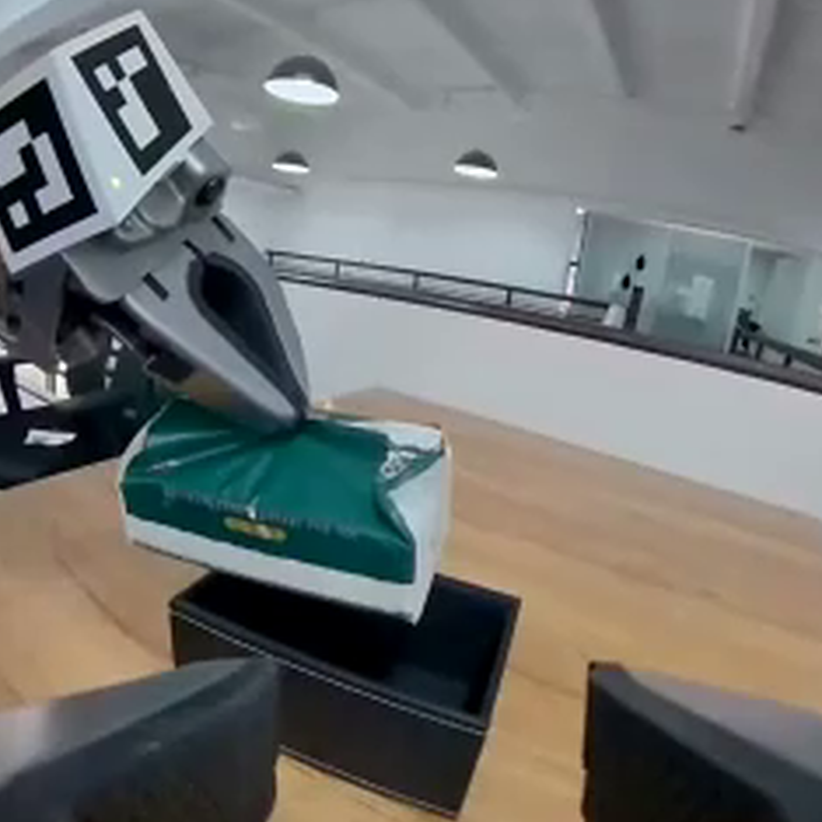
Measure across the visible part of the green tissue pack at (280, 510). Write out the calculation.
Actual span ≈ 7.7 cm
Endpoints: (266, 586), (297, 428)
Span in pixels = sqrt((297 - 266)^2 + (586 - 428)^2) = 161 px
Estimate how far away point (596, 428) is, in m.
1.084
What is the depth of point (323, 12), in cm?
437.5
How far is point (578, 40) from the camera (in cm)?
452.4
